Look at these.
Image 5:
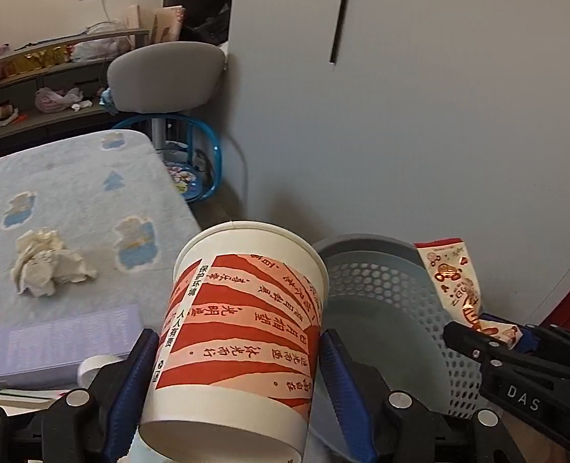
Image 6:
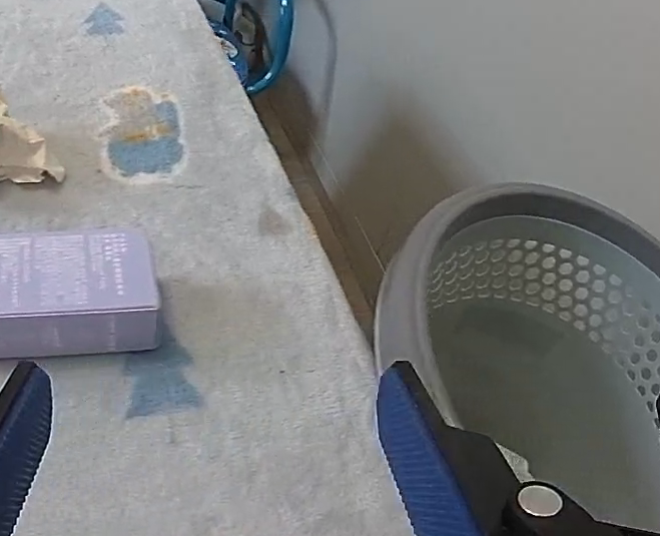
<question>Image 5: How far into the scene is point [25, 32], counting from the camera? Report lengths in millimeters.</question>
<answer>1006 mm</answer>
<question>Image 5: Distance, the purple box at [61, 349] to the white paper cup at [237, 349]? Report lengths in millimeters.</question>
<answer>183 mm</answer>
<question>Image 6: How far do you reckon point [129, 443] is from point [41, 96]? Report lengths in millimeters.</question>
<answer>236 mm</answer>
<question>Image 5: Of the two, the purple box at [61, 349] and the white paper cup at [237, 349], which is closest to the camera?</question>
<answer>The white paper cup</answer>
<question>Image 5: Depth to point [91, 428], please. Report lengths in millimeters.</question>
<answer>55 mm</answer>
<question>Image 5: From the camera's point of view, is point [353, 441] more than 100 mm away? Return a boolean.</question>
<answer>False</answer>
